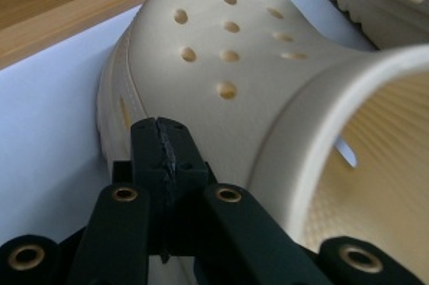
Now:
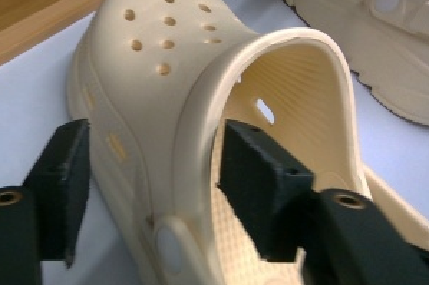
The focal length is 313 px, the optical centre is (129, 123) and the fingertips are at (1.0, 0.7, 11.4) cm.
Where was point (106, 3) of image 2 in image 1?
[153, 0]
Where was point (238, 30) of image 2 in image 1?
[326, 44]
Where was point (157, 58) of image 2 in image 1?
[216, 73]
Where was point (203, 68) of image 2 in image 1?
[289, 93]
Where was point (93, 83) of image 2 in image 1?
[131, 98]
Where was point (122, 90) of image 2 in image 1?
[169, 113]
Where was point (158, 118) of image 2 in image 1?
[221, 159]
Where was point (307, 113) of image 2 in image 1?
[405, 164]
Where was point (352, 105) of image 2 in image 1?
out of view
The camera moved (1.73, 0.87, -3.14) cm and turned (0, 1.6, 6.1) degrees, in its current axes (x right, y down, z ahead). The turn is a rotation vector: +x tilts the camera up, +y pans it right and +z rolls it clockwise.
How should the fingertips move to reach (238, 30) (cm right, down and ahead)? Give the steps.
Match in image 1: (326, 44)
Lens distortion: small
With the camera's turn undone = (326, 44) rotated by (0, -1.6, -6.1) degrees = (305, 26)
Shift in x = 305 − 238 = 67 px
Pixels from centre = 305 − 129 = 176 px
Depth = (focal length × move right − pixels from centre × move ahead) / shift = (313 × 1.73 − 176 × (-3.14)) / 67 = (541.49 − (-552.64)) / 67 = 1094.13 / 67 = 16.3 cm
Right of the camera = (x − centre x) × depth / focal length = (238 − 129) × 16.3 / 313 = 5.7 cm
Down from the camera = (y − centre y) × depth / focal length = (30 − 123) × 16.3 / 313 = -4.8 cm
From the fingertips = (right, down, depth) − fingertips = (5.7, -4.8, 16.3) − (1.0, 0.7, 11.4) = (4.7, -5.5, 4.9) cm
Would closing now pinch that exact spot? no
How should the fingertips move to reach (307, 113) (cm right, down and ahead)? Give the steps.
Match in image 1: (405, 164)
Lens distortion: small
With the camera's turn undone = (405, 164) rotated by (0, -1.6, -6.1) degrees = (393, 135)
Shift in x = 393 − 307 = 86 px
Pixels from centre = 393 − 129 = 264 px
Depth = (focal length × move right − pixels from centre × move ahead) / shift = (313 × 1.73 − 264 × (-3.14)) / 86 = (541.49 − (-828.96)) / 86 = 1370.45 / 86 = 15.9 cm
Right of the camera ≈ 9.2 cm
Down from the camera ≈ -0.5 cm
From the fingertips = (right, down, depth) − fingertips = (9.2, -0.5, 15.9) − (1.0, 0.7, 11.4) = (8.2, -1.2, 4.5) cm
Would closing now pinch that exact spot? no
